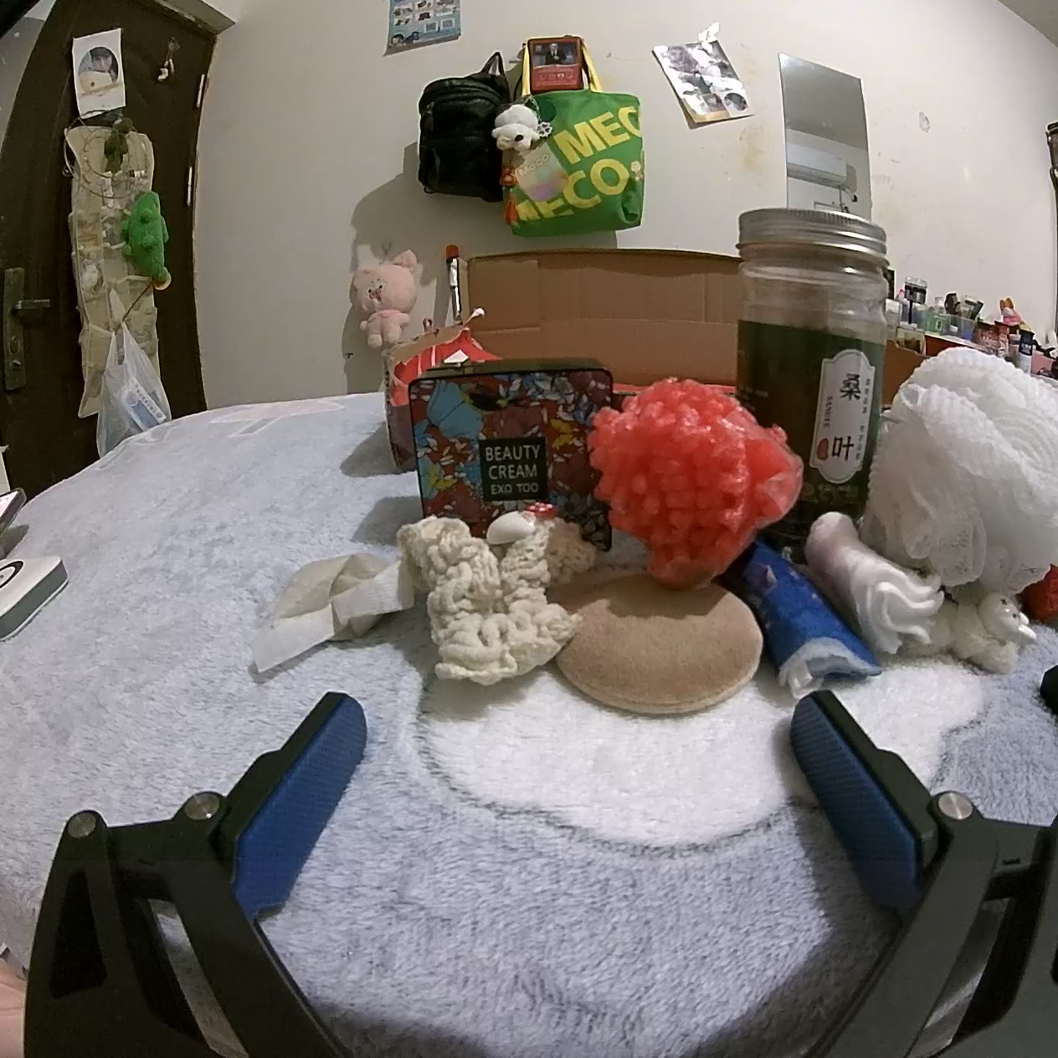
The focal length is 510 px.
For someone standing in front of the camera and facing it, is the red soft ball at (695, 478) to their right or left?
A) right
B) left
B) left
To hide the red soft ball, which half of the photo should you cover, the right or left?
A) right
B) left
A) right
